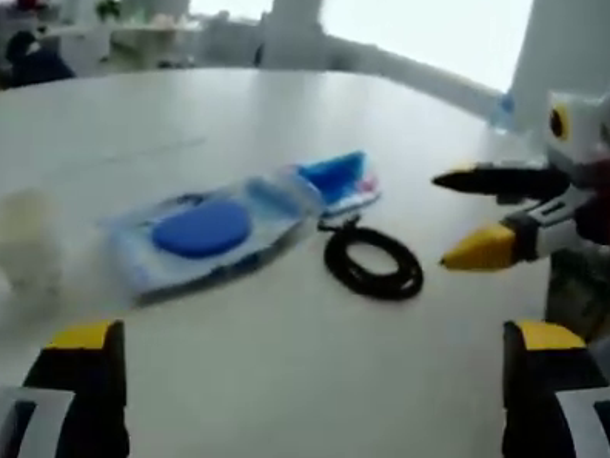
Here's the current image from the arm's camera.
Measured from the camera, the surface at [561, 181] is 0.211 metres away.
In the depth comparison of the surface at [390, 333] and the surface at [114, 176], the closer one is the surface at [390, 333].
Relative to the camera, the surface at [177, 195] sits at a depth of 0.370 metres.
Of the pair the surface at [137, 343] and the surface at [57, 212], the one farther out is the surface at [57, 212].
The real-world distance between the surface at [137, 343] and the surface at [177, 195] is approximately 0.205 metres.
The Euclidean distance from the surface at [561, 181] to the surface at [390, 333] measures 0.199 metres.
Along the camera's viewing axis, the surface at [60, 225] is 0.280 metres out.
